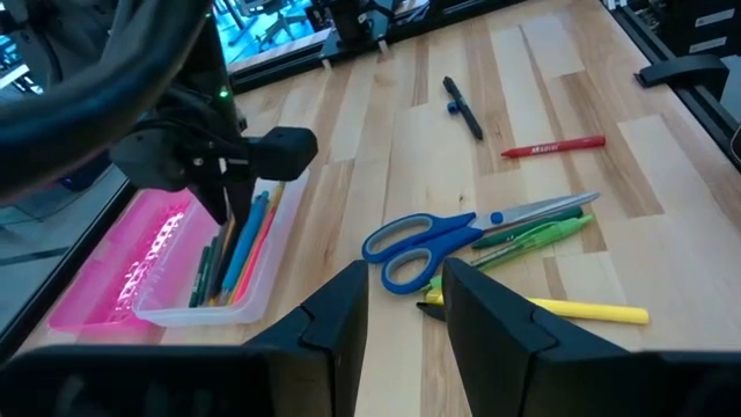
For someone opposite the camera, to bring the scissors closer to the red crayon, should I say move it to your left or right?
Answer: left
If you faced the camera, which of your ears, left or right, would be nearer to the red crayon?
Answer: left
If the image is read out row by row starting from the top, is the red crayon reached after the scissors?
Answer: no
